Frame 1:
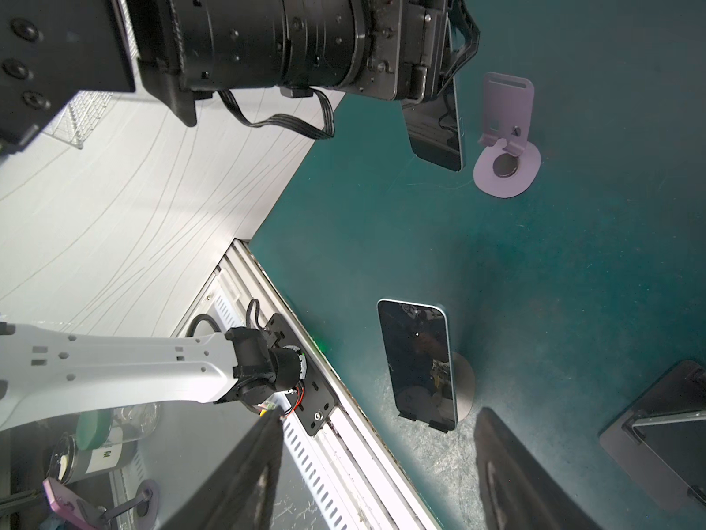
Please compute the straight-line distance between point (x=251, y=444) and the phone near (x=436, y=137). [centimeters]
27.1 cm
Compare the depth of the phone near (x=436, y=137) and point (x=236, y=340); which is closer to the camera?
the phone near (x=436, y=137)
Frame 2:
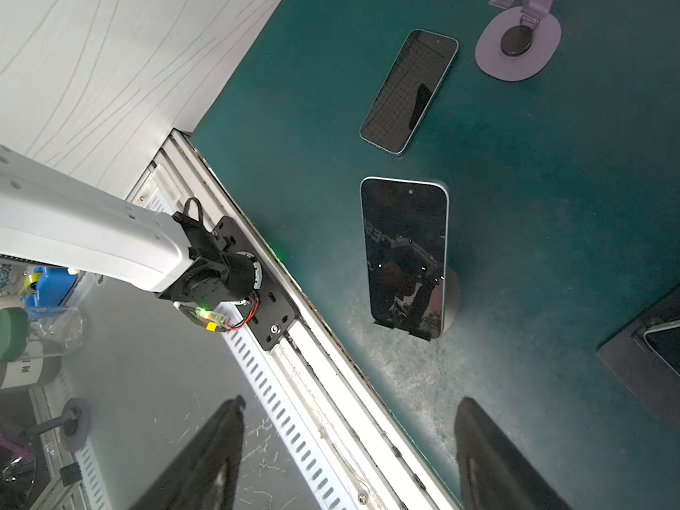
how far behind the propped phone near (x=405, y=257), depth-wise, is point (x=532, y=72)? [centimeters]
7.0 cm
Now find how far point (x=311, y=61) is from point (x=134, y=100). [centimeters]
30.1 cm
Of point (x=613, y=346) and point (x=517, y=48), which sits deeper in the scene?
point (x=517, y=48)
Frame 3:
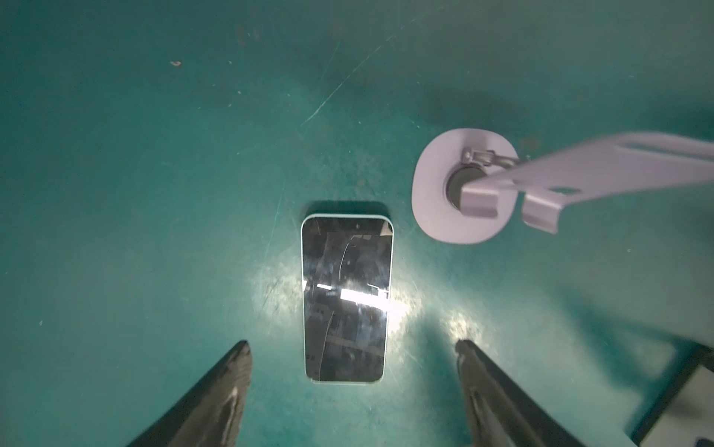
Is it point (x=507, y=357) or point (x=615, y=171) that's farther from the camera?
point (x=507, y=357)
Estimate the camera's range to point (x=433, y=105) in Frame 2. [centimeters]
39.4 cm
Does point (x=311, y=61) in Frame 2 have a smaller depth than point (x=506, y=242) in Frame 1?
no
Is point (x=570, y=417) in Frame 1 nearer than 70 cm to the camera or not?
yes
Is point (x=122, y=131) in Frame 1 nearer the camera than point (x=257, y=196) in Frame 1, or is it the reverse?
point (x=122, y=131) in Frame 1
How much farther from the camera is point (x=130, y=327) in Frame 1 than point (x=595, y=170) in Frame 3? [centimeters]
58.8 cm
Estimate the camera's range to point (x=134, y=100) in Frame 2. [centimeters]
53.4 cm
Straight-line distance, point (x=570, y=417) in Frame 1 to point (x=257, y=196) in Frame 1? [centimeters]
64.3 cm
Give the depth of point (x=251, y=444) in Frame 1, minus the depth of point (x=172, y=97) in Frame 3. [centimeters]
-10.0 cm
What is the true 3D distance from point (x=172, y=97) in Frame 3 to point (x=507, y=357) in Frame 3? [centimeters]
34.2 cm
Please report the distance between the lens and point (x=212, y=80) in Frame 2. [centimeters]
59.1 cm
